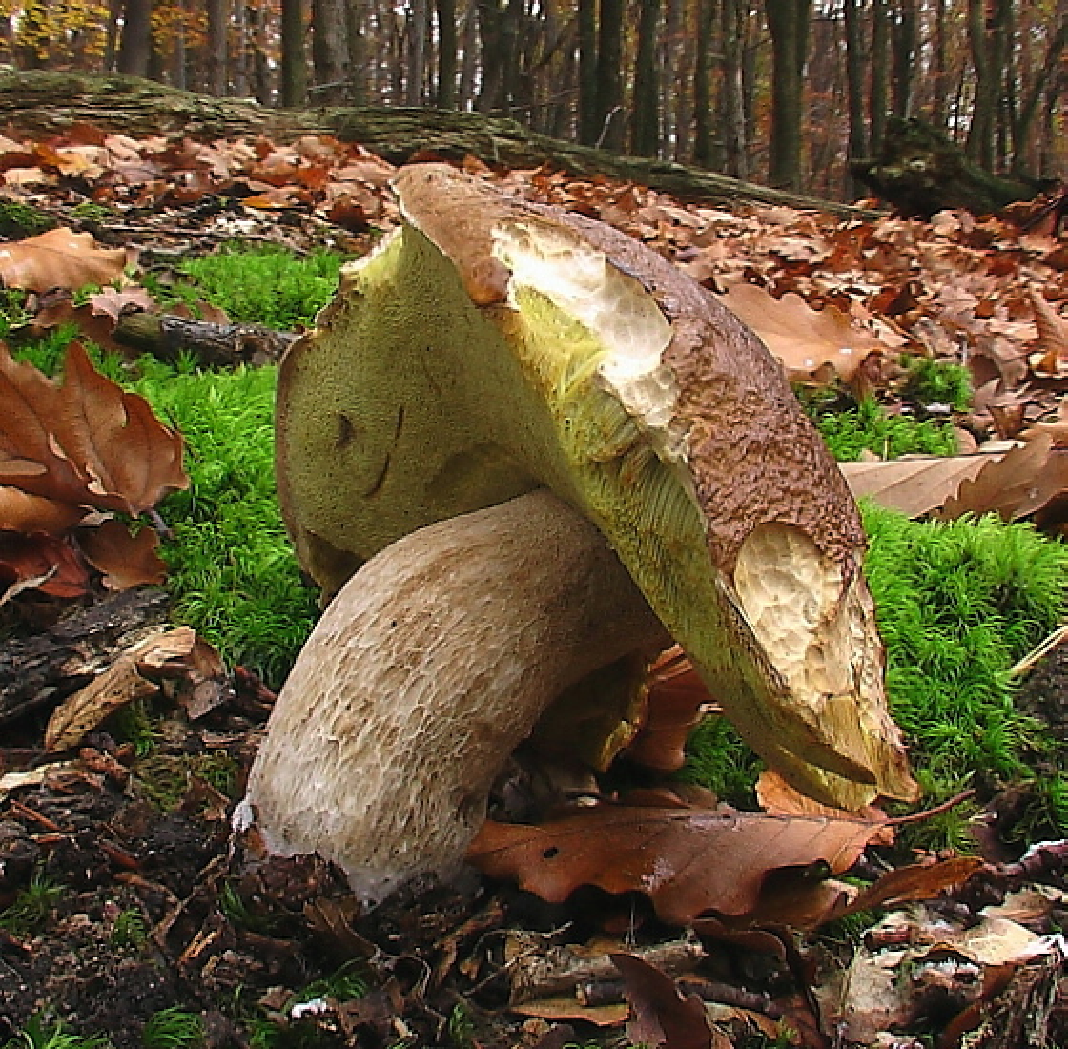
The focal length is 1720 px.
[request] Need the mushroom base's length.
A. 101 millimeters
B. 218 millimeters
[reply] A
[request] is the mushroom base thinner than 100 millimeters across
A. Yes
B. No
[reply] A
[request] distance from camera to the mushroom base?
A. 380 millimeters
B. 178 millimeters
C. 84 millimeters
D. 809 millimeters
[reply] A
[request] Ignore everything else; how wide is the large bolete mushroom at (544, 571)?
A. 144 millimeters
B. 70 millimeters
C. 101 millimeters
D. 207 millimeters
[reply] A
